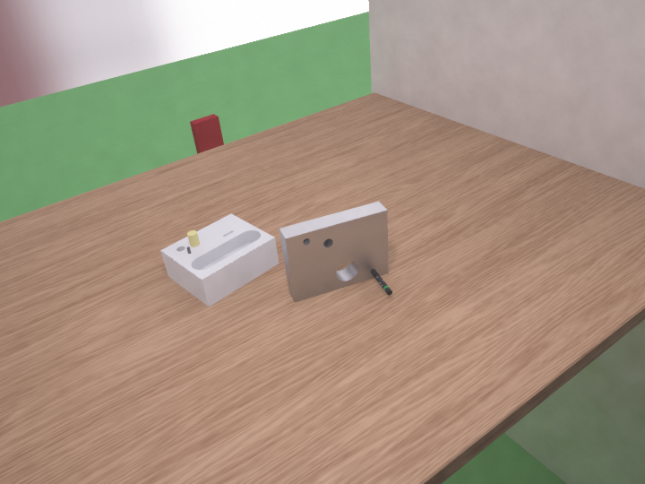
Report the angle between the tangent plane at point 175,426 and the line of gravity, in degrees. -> 90
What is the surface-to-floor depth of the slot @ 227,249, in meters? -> 0.021
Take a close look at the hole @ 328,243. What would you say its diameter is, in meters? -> 0.013
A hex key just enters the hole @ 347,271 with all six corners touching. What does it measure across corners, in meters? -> 0.034
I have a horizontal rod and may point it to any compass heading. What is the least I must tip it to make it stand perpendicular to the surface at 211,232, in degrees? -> 90
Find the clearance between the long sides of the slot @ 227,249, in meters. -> 0.034
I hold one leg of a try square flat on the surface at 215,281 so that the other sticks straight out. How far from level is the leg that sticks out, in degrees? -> 0
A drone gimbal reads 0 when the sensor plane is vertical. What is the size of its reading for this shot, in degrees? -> 34
